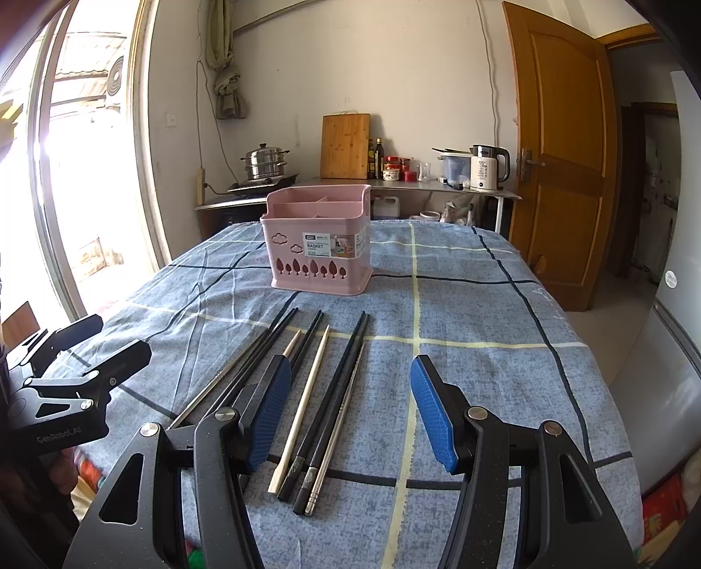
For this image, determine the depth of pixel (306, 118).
150.2 centimeters.
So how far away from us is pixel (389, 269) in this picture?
43.7 centimeters.
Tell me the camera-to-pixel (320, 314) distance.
33.4 centimeters.
